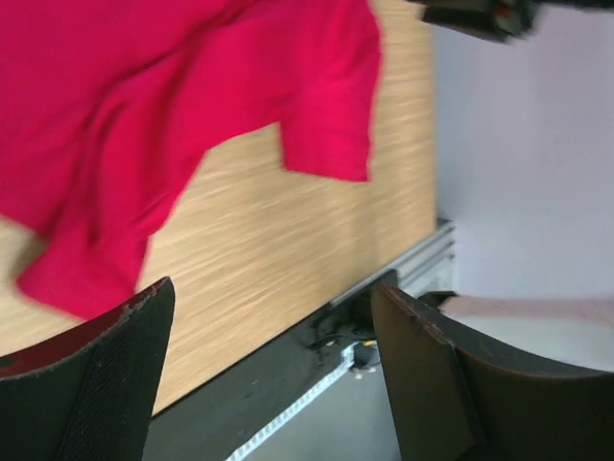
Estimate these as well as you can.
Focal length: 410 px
The left-right offset of the red cloth @ (95, 94) with respect to the end effector is 6 in left.
The forward offset of the red cloth @ (95, 94) from the gripper's fingertips along the gripper's axis is 8 in.
